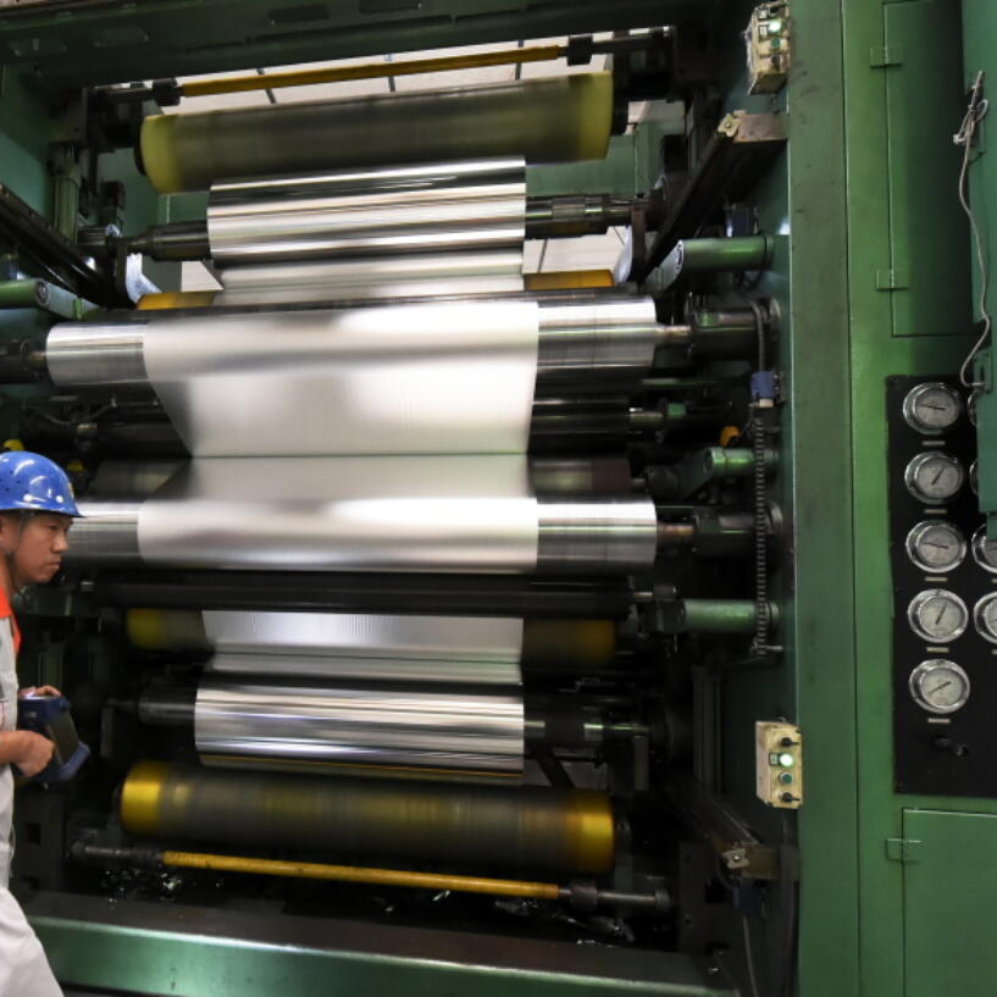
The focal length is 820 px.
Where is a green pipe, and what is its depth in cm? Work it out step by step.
Location: (710, 259)
Edge pixels: (647, 276), (771, 244)
Size in pixels = sqrt((771 - 647)**2 + (276 - 244)**2) = 128 px
Physical size ~ 33.1 cm
Depth = focal length * physical size / size in pixels = 820 * 33.1 / 128 = 212.0 cm
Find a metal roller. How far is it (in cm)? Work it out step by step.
Location: (366, 519)
Edge pixels: (83, 519), (653, 522)
Size in pixels = sqrt((653 - 83)**2 + (522 - 519)**2) = 570 px
Physical size ~ 155.6 cm
Depth = focal length * physical size / size in pixels = 820 * 155.6 / 570 = 223.8 cm
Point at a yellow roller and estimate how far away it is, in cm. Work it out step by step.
Location: (371, 817)
Edge pixels: (120, 803), (613, 834)
Size in pixels = sqrt((613 - 120)**2 + (834 - 803)**2) = 494 px
Physical size ~ 142.7 cm
Depth = focal length * physical size / size in pixels = 820 * 142.7 / 494 = 236.9 cm
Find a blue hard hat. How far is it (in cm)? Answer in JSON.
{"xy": [22, 486], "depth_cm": 195.3}
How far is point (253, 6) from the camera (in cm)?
238.5
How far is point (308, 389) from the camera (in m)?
2.312
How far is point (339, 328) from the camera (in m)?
2.240
